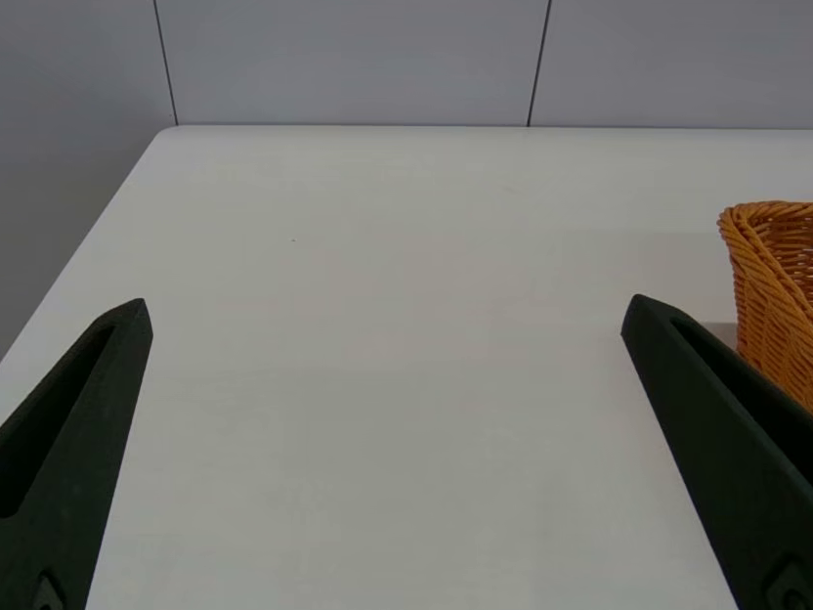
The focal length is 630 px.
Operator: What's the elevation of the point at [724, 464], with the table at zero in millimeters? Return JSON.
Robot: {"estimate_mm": 205}
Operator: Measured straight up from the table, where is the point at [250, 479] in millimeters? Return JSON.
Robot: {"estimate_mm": 0}
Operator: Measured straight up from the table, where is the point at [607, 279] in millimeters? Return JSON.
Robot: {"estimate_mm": 0}
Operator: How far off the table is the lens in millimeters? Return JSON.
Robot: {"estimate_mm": 278}
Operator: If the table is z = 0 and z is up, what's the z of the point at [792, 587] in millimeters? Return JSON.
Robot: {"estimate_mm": 204}
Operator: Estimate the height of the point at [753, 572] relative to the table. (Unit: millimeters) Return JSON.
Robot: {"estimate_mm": 199}
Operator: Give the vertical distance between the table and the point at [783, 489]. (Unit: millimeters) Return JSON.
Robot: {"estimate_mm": 212}
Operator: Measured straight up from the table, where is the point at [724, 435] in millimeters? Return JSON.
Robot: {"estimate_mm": 208}
